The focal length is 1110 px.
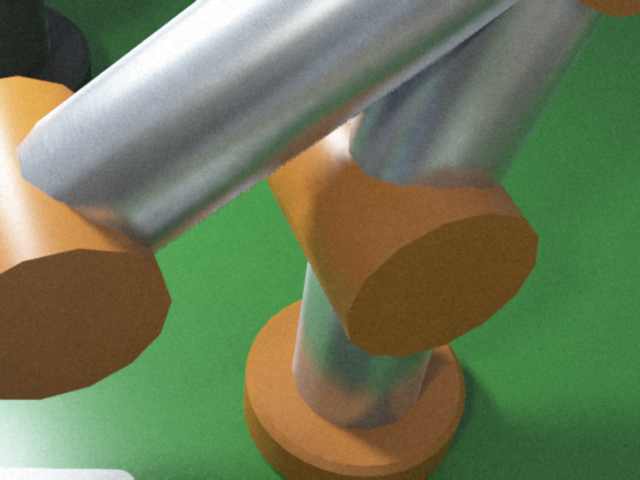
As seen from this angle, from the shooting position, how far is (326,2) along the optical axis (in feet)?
1.30

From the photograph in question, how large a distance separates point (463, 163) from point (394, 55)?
7.0 cm

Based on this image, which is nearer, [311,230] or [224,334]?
[311,230]

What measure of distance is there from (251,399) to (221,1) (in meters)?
0.26

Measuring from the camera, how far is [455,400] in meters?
0.62

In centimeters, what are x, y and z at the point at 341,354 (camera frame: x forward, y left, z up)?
(55.7, -1.1, -5.8)

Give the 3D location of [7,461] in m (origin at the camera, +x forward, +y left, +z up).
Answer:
(0.606, 0.171, -0.121)

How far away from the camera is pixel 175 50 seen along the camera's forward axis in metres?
0.42

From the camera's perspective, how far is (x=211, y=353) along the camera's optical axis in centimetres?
66.7

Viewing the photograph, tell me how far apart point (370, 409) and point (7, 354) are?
211mm

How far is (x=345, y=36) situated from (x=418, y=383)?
0.824ft

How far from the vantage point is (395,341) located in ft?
1.67

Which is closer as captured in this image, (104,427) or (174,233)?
(174,233)

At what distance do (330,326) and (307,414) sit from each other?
0.08 m

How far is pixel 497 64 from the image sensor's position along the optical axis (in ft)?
1.40

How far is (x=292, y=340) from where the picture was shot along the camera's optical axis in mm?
637

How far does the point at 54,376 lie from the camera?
474 mm

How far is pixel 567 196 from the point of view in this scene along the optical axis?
78.9cm

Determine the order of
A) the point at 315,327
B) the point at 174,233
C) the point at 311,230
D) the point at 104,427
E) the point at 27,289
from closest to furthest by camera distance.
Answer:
the point at 27,289 < the point at 174,233 < the point at 311,230 < the point at 315,327 < the point at 104,427

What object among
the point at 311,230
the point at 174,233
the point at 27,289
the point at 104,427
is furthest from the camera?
the point at 104,427

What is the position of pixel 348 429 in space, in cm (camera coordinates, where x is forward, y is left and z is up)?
(60.1, -1.5, -10.3)

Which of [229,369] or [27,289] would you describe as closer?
[27,289]

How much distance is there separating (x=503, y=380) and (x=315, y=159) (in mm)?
244
